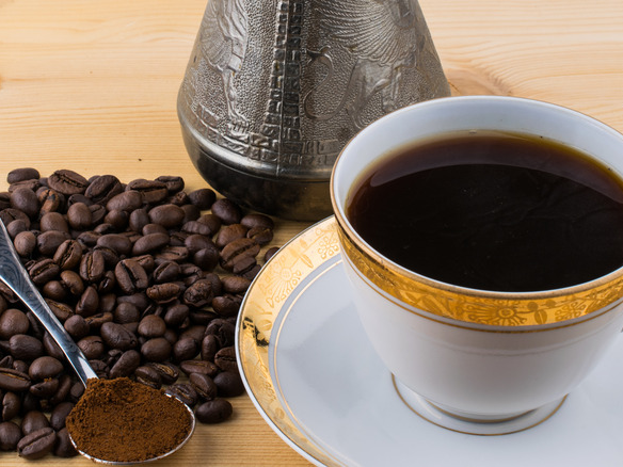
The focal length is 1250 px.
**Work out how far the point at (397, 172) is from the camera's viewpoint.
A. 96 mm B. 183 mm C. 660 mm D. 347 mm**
D. 347 mm

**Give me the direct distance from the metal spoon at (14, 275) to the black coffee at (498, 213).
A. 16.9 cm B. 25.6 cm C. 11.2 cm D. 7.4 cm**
A. 16.9 cm

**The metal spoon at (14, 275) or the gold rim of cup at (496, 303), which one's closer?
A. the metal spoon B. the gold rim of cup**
B. the gold rim of cup

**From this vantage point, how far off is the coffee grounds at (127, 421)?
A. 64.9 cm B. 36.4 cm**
B. 36.4 cm

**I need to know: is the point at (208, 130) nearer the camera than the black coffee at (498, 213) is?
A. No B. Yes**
A. No

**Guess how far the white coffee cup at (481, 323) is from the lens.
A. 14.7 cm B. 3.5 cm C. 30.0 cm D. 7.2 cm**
C. 30.0 cm

